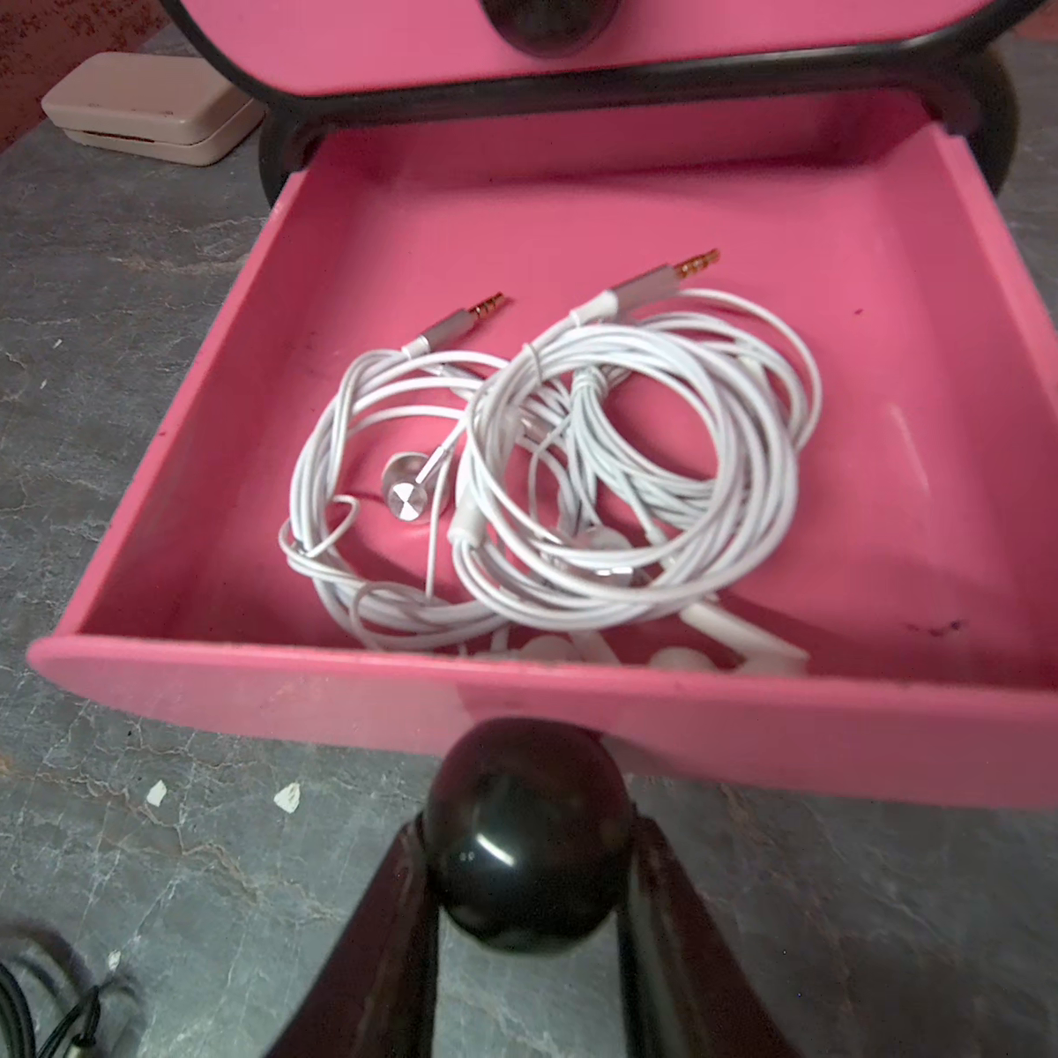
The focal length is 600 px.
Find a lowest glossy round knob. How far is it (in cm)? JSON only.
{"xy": [517, 897], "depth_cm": 7.5}
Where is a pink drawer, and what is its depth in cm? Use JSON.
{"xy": [982, 460], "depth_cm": 11.3}
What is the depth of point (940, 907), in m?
0.153
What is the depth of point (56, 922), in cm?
18.8
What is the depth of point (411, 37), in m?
0.138
